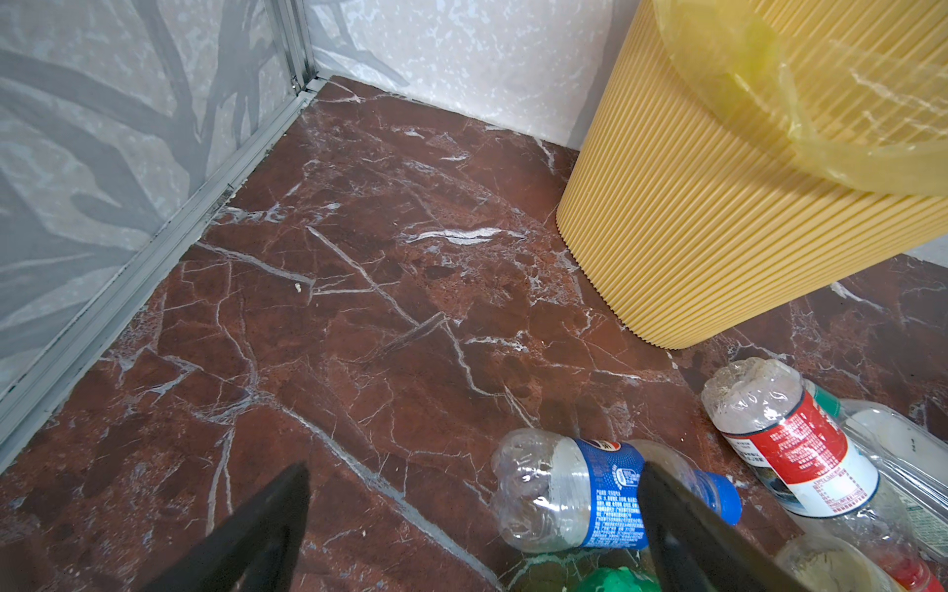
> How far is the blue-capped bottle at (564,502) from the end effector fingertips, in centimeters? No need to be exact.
Around 12 cm to the blue-capped bottle at (564,502).
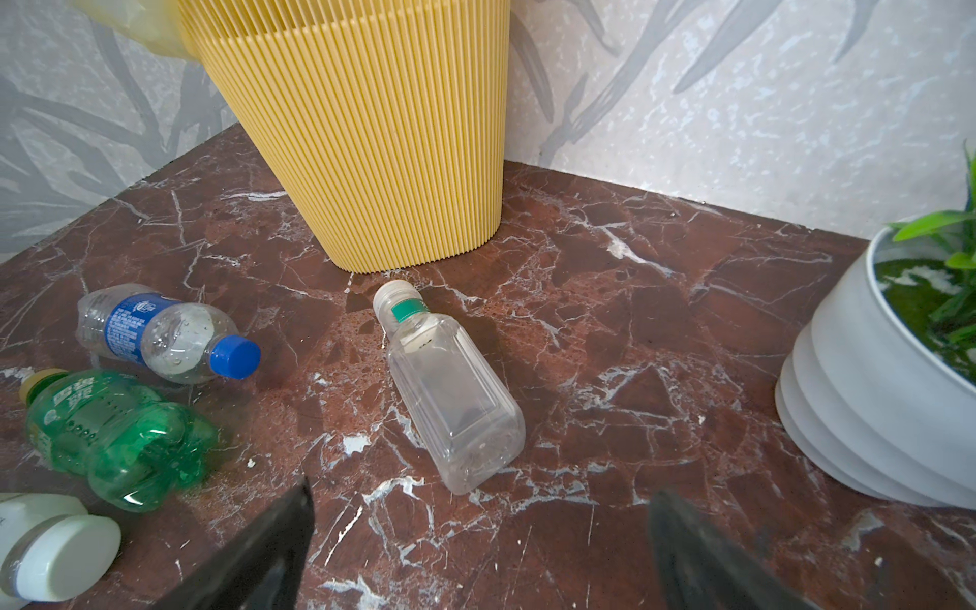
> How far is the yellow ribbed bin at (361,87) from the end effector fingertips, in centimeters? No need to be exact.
Around 23 cm to the yellow ribbed bin at (361,87).
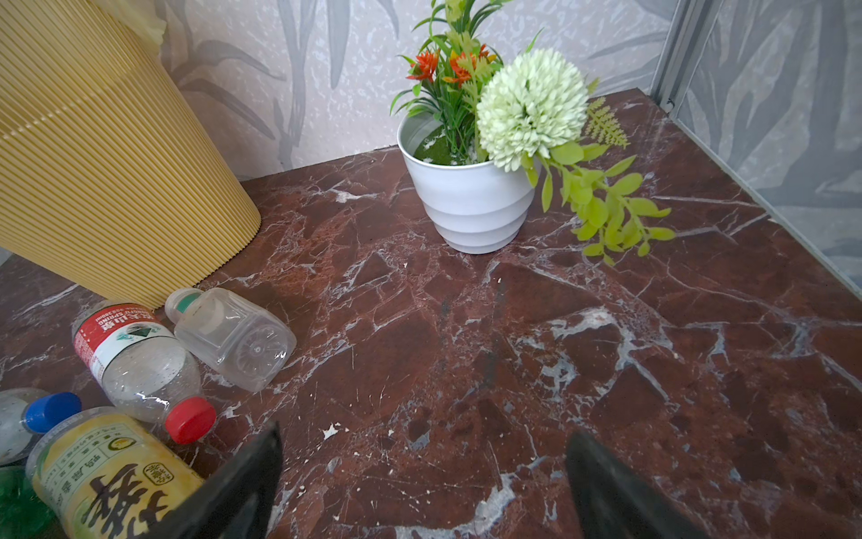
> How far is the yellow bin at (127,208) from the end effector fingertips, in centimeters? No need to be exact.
Around 38 cm to the yellow bin at (127,208).
